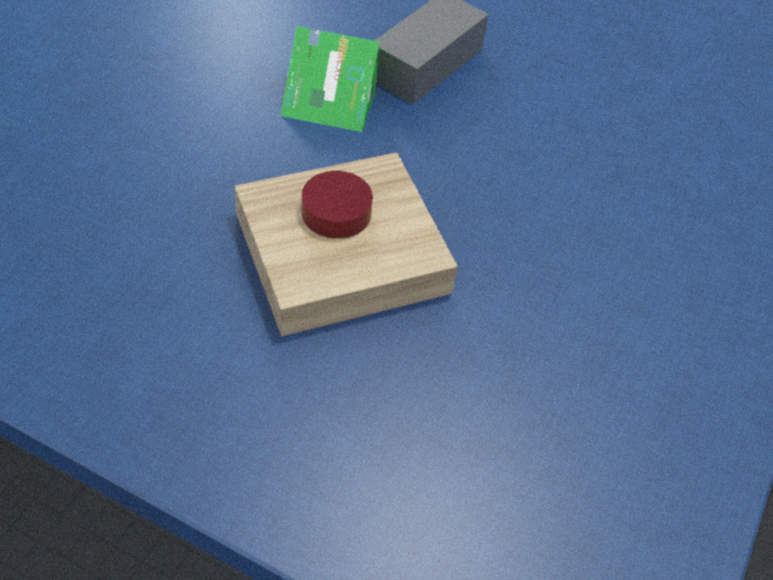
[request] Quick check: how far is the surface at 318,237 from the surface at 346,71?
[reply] 17.3 cm.
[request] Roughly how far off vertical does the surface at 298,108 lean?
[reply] 44 degrees.
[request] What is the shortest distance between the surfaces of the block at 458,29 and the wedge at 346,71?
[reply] 1.0 cm.
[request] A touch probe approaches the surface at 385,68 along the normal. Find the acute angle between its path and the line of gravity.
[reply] 90 degrees.
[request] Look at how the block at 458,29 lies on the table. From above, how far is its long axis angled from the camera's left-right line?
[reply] 52 degrees.
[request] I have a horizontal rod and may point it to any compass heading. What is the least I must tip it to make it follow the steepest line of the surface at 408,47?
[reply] 0 degrees.
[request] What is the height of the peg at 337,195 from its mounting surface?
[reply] 1.7 cm.
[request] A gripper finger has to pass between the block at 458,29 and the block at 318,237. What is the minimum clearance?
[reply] 8.9 cm.
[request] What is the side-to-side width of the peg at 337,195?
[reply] 4.8 cm.
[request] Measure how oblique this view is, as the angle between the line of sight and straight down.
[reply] 39 degrees.
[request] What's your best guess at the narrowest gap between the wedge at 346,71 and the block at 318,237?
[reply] 5.8 cm.
